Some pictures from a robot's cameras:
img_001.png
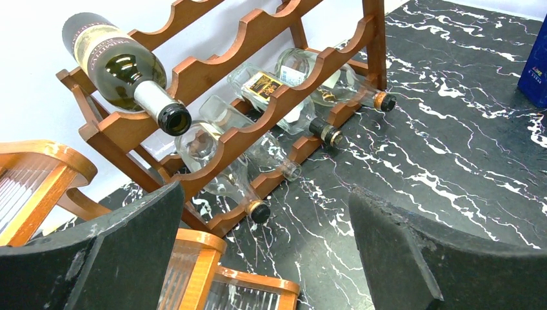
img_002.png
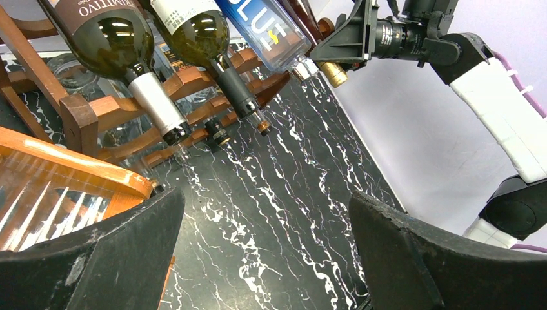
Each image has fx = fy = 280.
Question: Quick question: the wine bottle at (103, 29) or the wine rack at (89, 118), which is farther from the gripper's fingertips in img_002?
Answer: the wine bottle

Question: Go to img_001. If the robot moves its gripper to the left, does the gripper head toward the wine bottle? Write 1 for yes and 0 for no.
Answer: 1

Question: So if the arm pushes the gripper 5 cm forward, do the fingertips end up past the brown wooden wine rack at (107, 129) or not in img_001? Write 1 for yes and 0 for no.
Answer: 0

